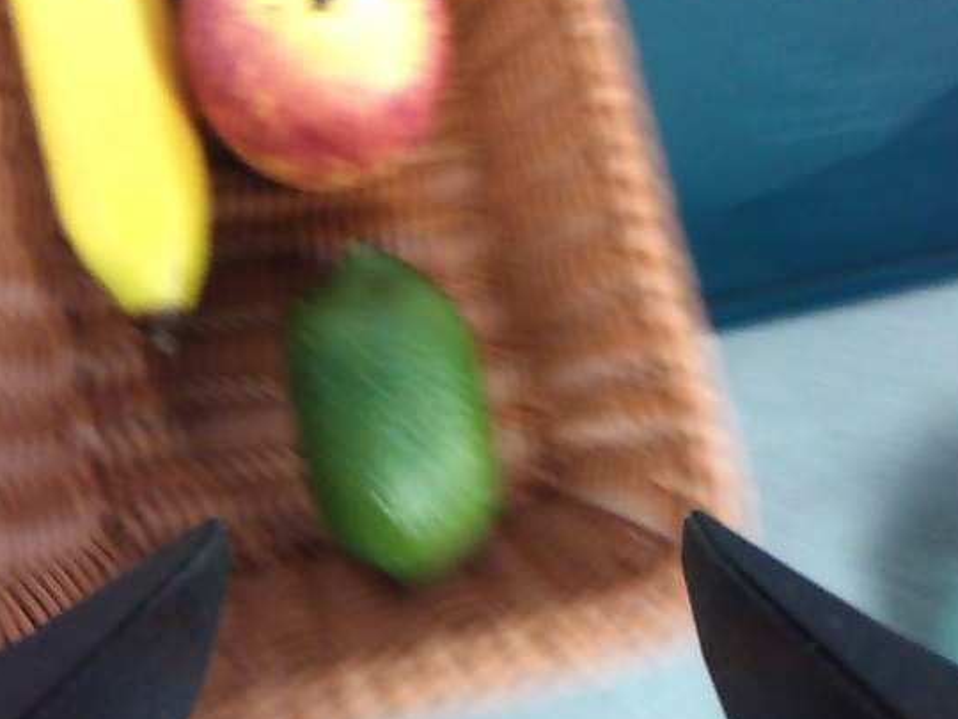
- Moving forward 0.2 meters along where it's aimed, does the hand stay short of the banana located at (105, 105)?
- no
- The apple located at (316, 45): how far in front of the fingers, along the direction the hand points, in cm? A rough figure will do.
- 11 centimeters
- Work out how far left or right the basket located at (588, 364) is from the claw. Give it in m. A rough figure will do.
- right: 0.04 meters
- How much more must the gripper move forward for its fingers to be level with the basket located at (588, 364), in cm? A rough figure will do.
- 12 centimeters
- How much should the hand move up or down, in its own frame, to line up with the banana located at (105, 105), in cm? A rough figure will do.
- up: 6 centimeters
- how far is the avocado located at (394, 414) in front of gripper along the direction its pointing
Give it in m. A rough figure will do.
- 0.08 meters
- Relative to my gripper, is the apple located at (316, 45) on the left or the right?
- left
